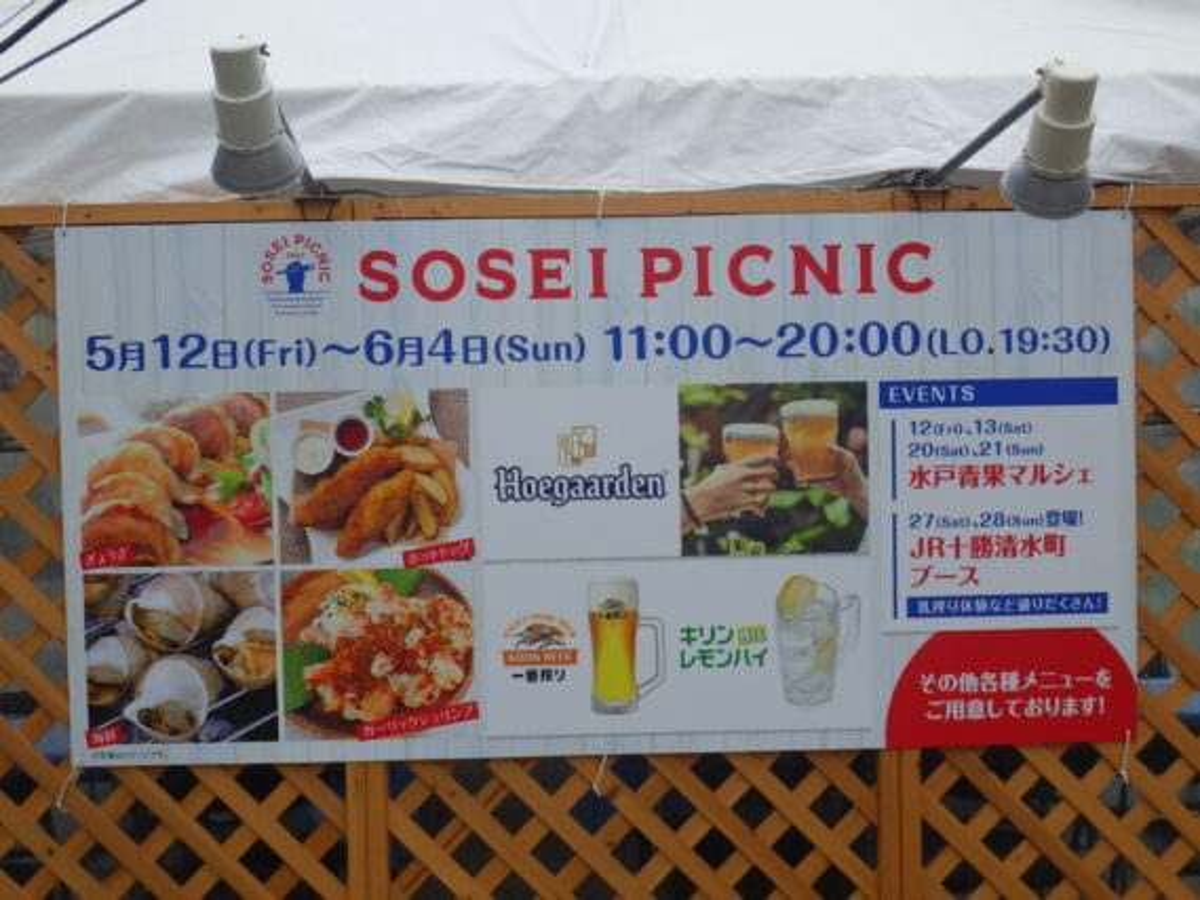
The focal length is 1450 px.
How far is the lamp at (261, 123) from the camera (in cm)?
198.0
